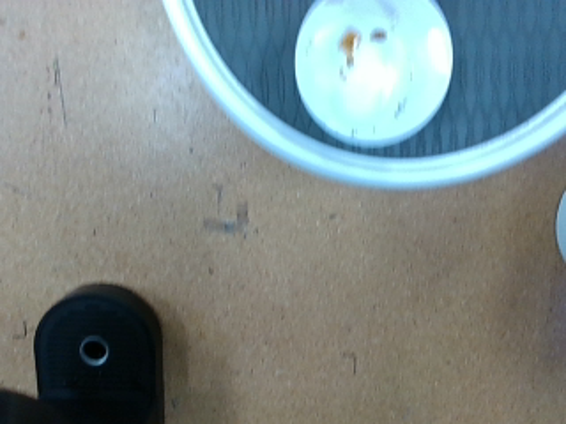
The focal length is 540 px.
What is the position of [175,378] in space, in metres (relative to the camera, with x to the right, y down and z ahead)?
(-0.122, 0.176, 0.570)

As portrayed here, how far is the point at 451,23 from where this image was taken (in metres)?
0.33

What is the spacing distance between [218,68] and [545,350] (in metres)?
0.45

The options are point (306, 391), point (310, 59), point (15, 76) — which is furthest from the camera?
point (306, 391)

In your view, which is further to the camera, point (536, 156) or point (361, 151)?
point (536, 156)

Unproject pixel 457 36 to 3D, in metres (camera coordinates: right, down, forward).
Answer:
(0.100, -0.106, 0.329)

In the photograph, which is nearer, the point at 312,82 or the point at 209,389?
the point at 312,82

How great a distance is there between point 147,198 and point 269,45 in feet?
0.83

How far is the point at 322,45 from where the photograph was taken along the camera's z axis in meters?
0.31

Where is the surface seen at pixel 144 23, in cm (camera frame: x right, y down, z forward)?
(-13.5, -17.1, 49.7)

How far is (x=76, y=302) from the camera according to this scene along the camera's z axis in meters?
0.52

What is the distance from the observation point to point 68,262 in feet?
1.79

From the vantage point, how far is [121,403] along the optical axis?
0.54m

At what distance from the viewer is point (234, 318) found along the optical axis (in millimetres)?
555

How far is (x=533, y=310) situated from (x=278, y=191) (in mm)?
283

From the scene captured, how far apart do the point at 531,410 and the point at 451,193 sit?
25.1 centimetres

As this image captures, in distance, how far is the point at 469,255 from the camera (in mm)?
538

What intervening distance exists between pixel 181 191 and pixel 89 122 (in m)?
0.11

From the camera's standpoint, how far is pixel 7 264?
54.6 centimetres

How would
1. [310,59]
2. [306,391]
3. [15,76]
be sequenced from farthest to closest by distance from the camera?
[306,391] > [15,76] > [310,59]

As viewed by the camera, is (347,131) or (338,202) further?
(338,202)

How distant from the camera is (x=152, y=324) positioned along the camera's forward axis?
53.8cm

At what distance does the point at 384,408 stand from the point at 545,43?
0.40 metres
